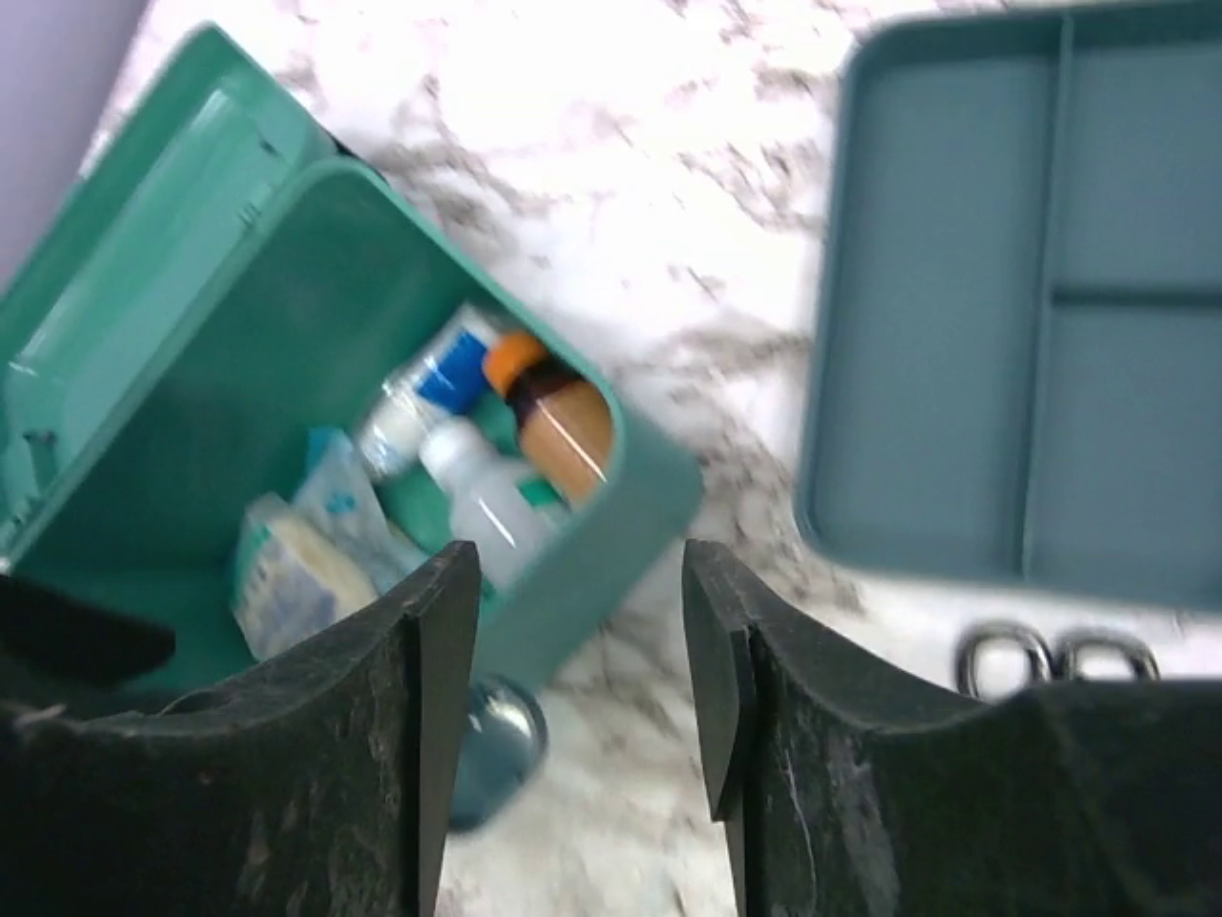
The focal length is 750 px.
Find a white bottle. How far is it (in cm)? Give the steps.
Location: (506, 511)
Edges: (451, 526), (517, 460)
Span in the image = √((517 − 451)² + (526 − 460)²) = 93 px
Physical span ≈ 3.9 cm
Distance = focal length × physical span / span in the image = 750 × 3.9 / 93 = 31.5 cm
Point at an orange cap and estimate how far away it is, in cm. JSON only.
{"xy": [520, 348], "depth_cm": 31.2}
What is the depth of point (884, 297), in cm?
29.8
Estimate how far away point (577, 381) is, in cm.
29.9
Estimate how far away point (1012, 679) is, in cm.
26.6
